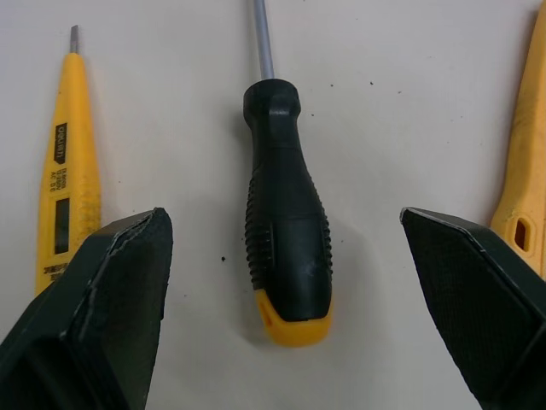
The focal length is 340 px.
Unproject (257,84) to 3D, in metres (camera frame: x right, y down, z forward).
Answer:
(-0.006, -0.043, 0.121)

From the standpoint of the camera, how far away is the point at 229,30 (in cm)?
13.8

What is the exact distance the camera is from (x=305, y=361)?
3.97 inches

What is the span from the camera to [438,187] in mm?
126

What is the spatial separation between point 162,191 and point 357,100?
0.276 feet

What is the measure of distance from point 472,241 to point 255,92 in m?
0.08

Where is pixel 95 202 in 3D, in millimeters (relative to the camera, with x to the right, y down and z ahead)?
(-60, -1, 113)

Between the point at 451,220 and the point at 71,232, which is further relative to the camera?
the point at 71,232

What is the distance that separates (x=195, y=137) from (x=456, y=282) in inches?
3.73

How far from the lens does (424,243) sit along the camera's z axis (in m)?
0.09

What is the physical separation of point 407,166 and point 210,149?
75 mm

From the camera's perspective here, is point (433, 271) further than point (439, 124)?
No

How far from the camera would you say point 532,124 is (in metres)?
0.13

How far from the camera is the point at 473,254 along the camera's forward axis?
67 mm

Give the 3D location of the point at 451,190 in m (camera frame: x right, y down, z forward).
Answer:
(0.068, -0.006, 0.126)

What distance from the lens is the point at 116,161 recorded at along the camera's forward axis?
0.12 meters

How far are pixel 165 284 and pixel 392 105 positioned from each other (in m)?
0.11

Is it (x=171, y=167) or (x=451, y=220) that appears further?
(x=171, y=167)

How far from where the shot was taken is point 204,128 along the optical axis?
0.408ft

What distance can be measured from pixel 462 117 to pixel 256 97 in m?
0.09

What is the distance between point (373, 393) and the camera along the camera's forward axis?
99mm
